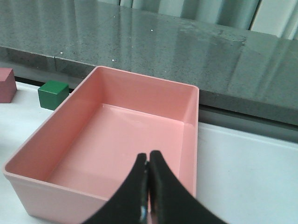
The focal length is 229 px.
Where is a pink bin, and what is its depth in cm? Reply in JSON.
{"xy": [140, 88], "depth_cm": 53.6}
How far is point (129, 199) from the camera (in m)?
0.073
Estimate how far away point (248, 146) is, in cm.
53.6
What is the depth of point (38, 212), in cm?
32.4
